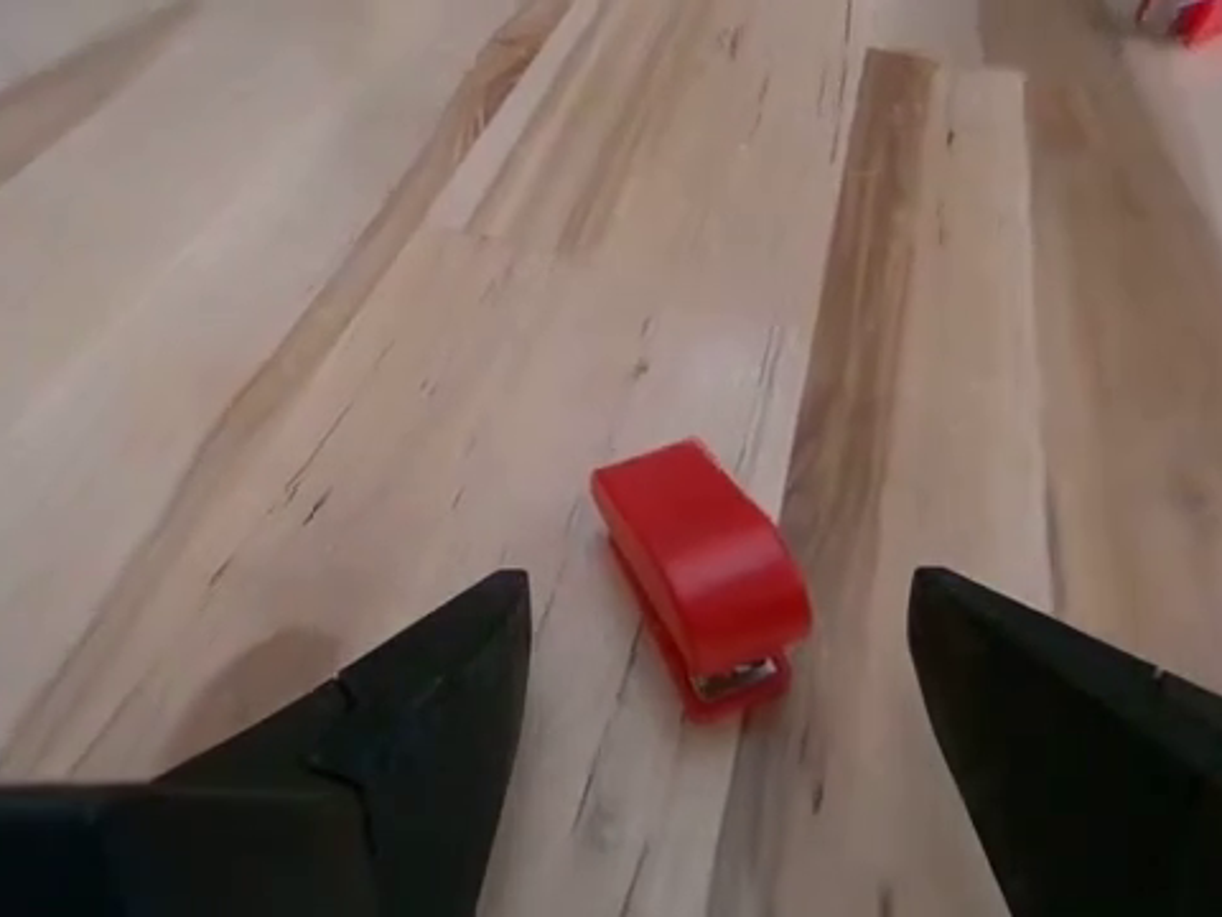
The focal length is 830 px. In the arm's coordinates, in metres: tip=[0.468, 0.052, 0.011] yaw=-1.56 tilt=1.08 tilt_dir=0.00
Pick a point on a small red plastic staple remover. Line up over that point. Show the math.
Small red plastic staple remover: pixel (703, 556)
Where the gripper would land: (727, 601)
Offset right in the picture ~ -0.004 m
Offset up in the picture ~ 0.002 m
Picture right, in the arm's axes = (cos(yaw), sin(yaw)) = (cos(-1.56), sin(-1.56)) = (0.011, -1.000)
Picture up, in the arm's axes = (-sin(yaw), cos(yaw)) = (1.000, 0.011)
Move = offset right * picture right + offset up * picture up = -0.004 * (0.011, -1.000) + 0.002 * (1.000, 0.011) = (0.002, 0.004) m
Target = tip + move = (0.468, 0.052) + (0.002, 0.004) = (0.470, 0.056) m
Distance to move = sqrt(0.002**2 + 0.004**2) = 0.004 m
Lined up to begin with (within 0.02 m)? 0.004 < 0.02, so yes
